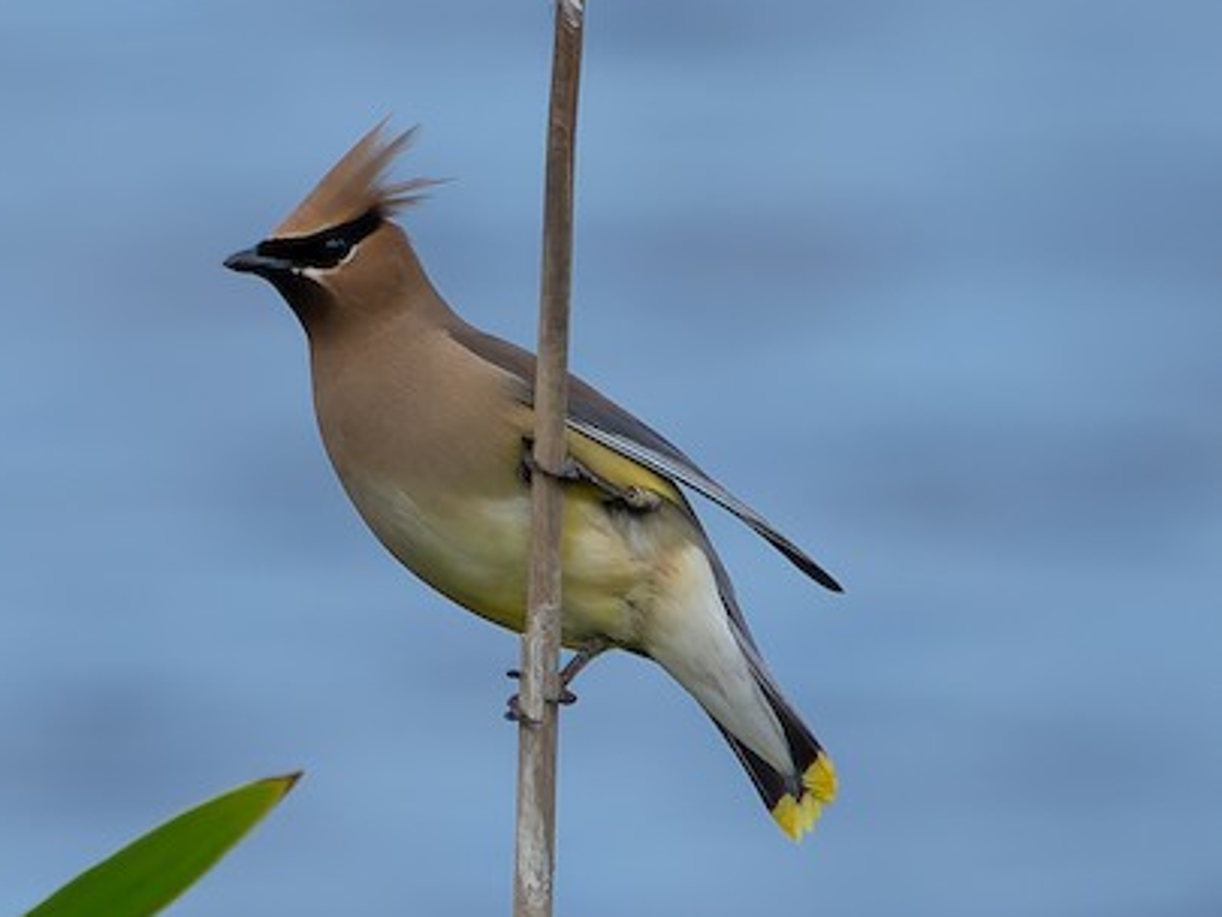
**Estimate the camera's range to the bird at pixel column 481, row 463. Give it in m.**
That's 1.379 meters.

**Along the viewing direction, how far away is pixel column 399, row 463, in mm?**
Around 1374 millimeters.

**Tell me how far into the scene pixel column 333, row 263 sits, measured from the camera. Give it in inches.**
Pixel column 333, row 263 sits about 56.1 inches away.

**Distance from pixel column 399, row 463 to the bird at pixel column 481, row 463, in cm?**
Estimated: 1.8 centimeters.

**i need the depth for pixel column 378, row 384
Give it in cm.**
Close to 139.0 centimeters.

